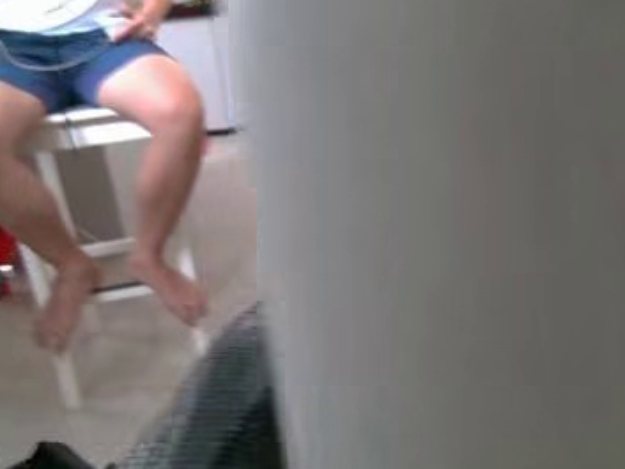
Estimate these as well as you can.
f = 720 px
Next: the point at column 517, row 153 or the point seen at column 62, row 32, which is closer to the camera?
the point at column 517, row 153
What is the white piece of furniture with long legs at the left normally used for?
It is a tall stool, normally used for sitting on.
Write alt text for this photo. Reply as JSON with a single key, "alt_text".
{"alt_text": "A blurry view of a barefoot person in blue shorts sitting on a white stool, with a large plain grey surface blocking the right side."}
So how far is the point at column 579, row 183 from the point seen at column 62, row 32 in centimetres? A rough figure will do.
about 125 cm
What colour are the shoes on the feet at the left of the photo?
There are no shoes on those feet; they are bare.
Quick one: depth of the point at column 461, row 156 in centimetres? A rough figure will do.
about 4 cm
At what distance from the camera does the point at column 565, row 202 appear in centimetres? A rough figure will do.
about 4 cm
